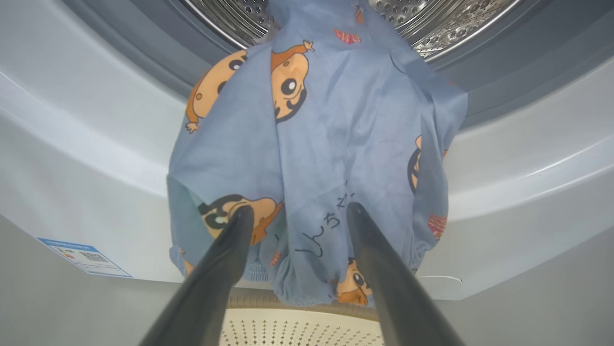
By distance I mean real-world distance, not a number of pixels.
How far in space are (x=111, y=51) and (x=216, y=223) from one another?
104mm

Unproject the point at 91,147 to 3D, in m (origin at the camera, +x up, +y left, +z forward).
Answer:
(0.013, 0.138, 0.145)

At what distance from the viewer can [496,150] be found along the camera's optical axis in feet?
0.511

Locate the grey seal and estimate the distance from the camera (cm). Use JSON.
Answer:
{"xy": [143, 53], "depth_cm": 11.6}

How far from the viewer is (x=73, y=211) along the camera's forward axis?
0.613ft

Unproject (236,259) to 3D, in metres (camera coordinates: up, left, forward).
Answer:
(-0.031, 0.023, 0.077)

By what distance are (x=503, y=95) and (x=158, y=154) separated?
0.712 feet

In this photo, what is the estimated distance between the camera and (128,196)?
169mm

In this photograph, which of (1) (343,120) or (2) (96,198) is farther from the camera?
(2) (96,198)

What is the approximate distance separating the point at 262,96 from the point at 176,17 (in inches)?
3.27

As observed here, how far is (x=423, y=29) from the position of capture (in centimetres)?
21.2

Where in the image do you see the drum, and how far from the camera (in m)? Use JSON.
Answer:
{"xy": [431, 24], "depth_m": 0.206}

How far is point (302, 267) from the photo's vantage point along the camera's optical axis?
0.121 m

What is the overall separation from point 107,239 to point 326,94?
257mm

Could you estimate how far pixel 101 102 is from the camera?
0.132m

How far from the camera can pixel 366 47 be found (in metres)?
0.133

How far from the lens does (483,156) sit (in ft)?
0.526

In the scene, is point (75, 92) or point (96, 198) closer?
point (75, 92)

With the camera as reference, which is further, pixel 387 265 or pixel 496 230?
pixel 496 230
